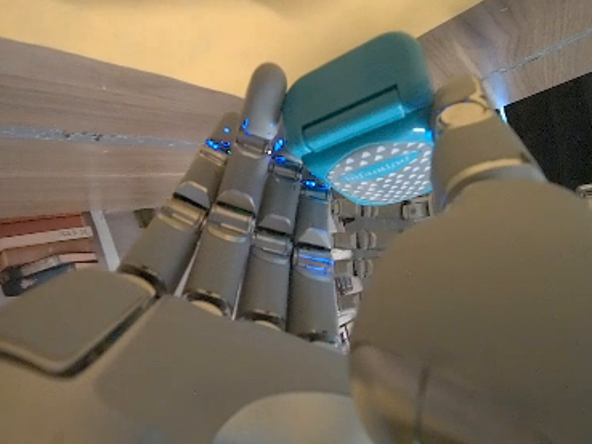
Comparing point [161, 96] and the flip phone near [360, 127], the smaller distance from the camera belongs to the flip phone near [360, 127].
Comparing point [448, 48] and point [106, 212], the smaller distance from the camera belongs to point [448, 48].
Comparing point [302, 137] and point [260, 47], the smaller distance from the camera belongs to point [302, 137].
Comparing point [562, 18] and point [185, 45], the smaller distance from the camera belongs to point [185, 45].
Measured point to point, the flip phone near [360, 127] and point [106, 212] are 51.3 cm apart.
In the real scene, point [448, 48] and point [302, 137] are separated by 26.8 cm, point to point.
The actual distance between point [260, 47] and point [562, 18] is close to 28.3 cm.
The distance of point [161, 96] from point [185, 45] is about 5.9 cm.
